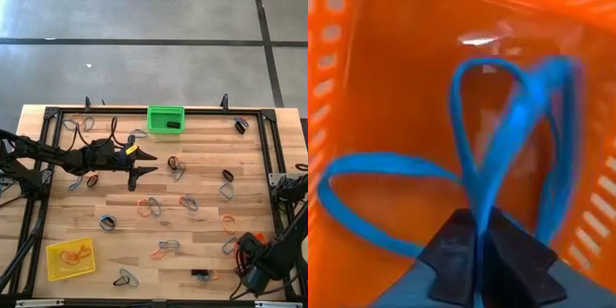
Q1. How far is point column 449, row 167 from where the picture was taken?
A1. approx. 0.131m

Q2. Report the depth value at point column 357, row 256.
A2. approx. 0.139m

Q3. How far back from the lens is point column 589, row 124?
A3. approx. 0.133m

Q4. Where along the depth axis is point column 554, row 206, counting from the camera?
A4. approx. 0.138m

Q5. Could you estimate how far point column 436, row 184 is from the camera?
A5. approx. 0.133m

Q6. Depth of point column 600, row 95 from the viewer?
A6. approx. 0.130m

